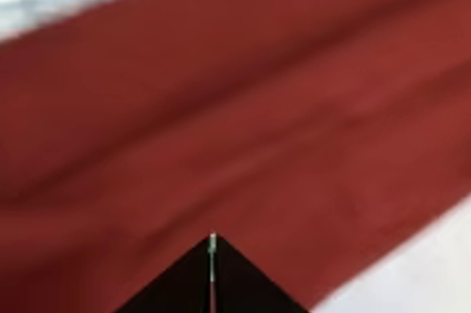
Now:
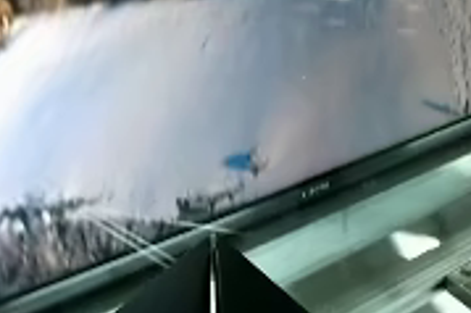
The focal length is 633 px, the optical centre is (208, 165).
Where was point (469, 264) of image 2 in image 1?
out of view
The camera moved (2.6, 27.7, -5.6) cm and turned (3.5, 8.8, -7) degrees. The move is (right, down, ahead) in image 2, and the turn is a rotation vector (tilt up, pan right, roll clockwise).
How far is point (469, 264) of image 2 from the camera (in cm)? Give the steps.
Match in image 1: out of view, so can't triangulate
Estimated depth ≈ 59.3 cm
